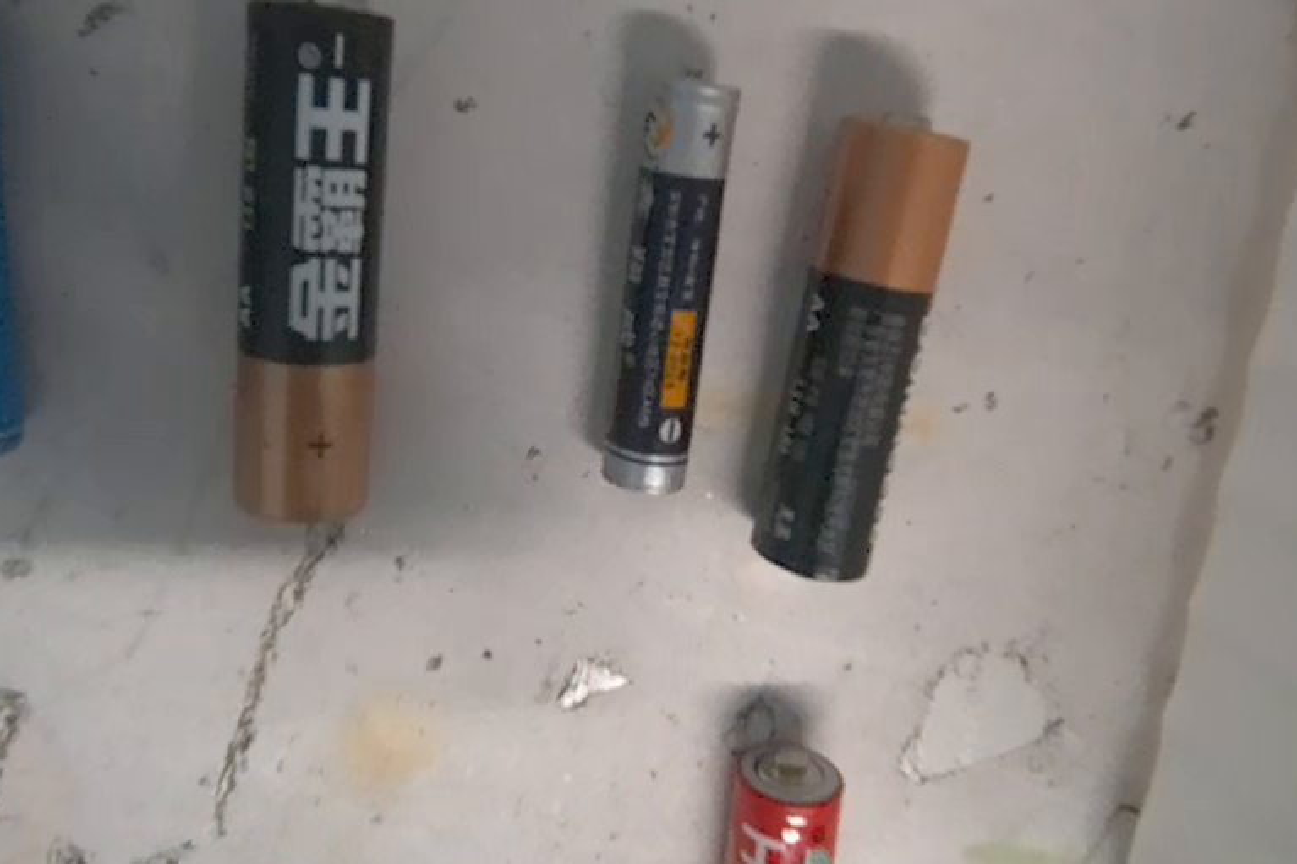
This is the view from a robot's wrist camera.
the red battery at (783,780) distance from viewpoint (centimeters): 14.2
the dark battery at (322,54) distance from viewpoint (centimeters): 10.8
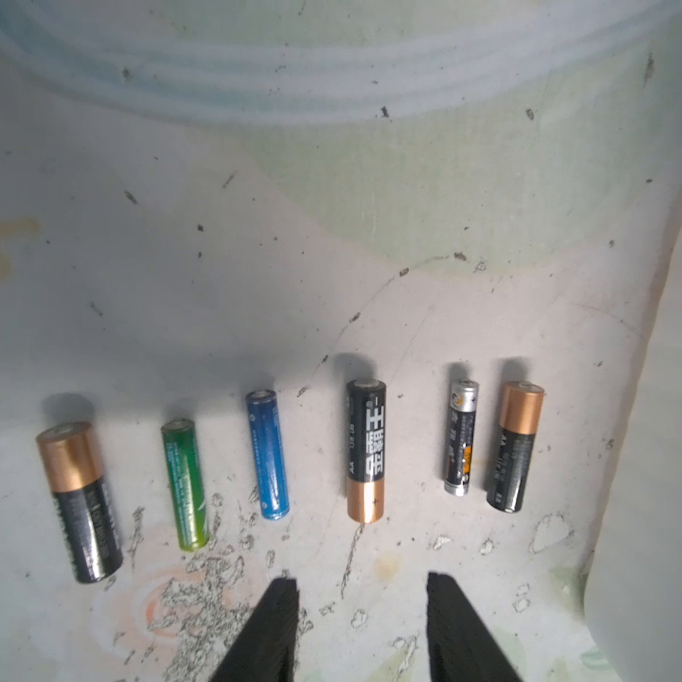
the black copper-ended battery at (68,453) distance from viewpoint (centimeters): 11.5
